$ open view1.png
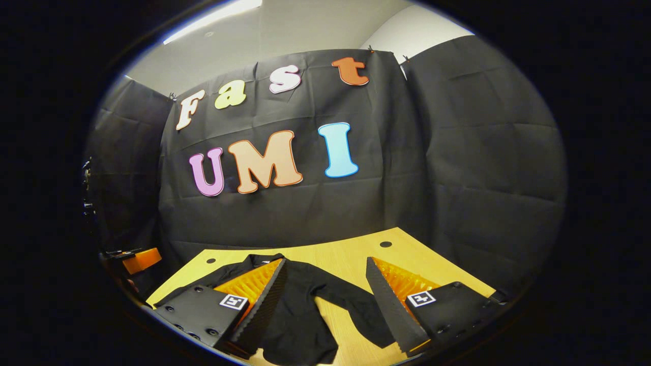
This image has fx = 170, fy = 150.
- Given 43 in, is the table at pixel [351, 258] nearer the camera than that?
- Yes.
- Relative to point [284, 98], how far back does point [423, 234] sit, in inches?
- The gap is 5.0 in.
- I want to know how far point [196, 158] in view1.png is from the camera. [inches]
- The depth is 29.4 in.
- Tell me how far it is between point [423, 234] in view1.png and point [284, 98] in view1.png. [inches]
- Looks like 45.4 in.
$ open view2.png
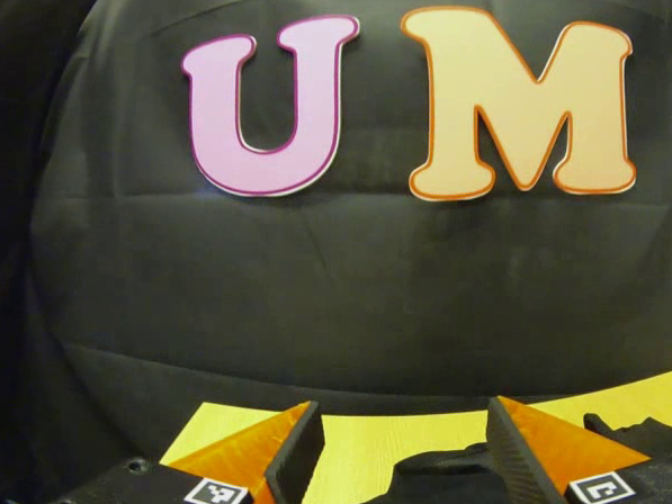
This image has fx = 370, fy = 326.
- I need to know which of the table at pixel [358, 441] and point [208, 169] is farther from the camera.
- Probably point [208, 169].
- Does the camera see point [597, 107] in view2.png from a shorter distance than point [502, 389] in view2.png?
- Yes.
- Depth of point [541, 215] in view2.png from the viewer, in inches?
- I'd say 16.0 in.
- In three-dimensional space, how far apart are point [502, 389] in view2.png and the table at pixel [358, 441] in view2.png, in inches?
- Straight line: 9.8 in.
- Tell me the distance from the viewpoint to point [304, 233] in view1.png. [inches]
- That's 32.6 in.
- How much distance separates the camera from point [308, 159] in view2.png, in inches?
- The camera is 18.0 in from point [308, 159] in view2.png.
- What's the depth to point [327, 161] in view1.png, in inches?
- Estimated at 30.4 in.
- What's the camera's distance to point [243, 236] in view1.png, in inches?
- Its depth is about 33.2 in.
